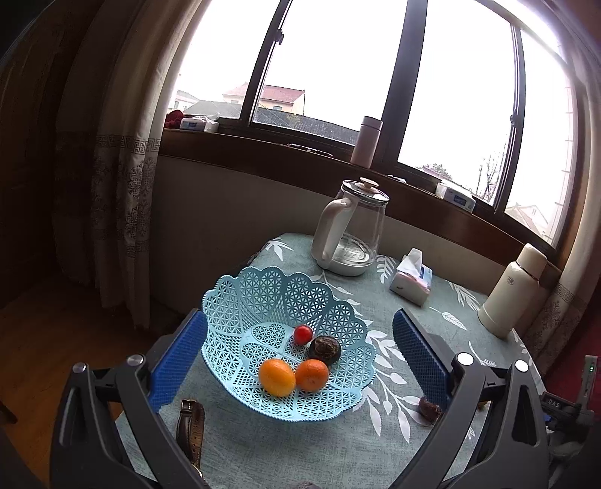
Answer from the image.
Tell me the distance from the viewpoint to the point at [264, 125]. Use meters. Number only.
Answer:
0.791
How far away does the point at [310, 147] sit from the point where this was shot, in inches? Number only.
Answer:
29.7
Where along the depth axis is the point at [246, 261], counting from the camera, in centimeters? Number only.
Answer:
83.4
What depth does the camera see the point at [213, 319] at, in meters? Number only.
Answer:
0.245
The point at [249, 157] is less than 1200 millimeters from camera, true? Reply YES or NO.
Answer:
YES
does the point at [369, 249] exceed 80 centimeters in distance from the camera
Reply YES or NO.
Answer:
NO
